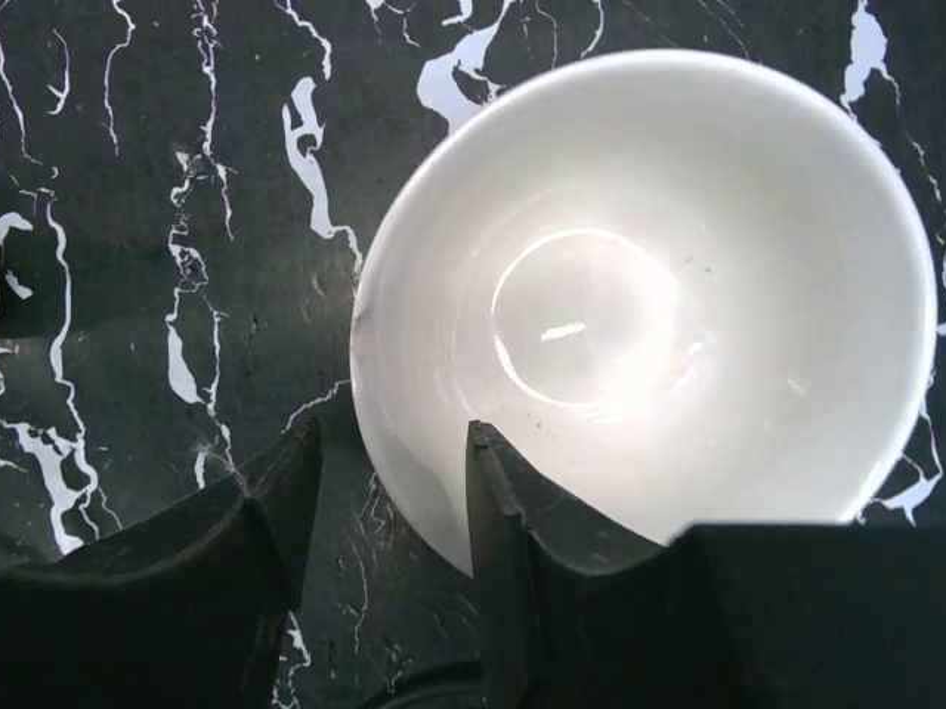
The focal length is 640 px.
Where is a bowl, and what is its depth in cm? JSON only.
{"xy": [645, 291], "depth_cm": 17.3}
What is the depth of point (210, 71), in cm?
21.0
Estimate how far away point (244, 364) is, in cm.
21.7
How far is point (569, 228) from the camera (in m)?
0.170
